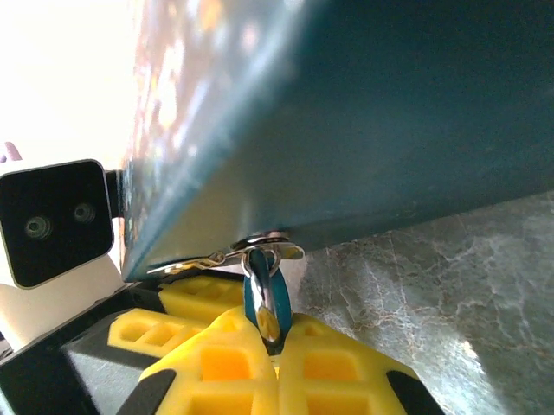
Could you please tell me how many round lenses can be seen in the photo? Two lenses.
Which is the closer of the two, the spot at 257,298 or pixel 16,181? the spot at 257,298
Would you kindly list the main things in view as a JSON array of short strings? ["dark teal box-like object", "shiny metal latch", "yellow gripper fingers", "black panel with rounded corners", "grey marbled surface"]
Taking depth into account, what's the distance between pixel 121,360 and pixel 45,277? 5.5 centimetres
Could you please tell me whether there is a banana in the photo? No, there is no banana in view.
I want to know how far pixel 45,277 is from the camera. 12.6 centimetres
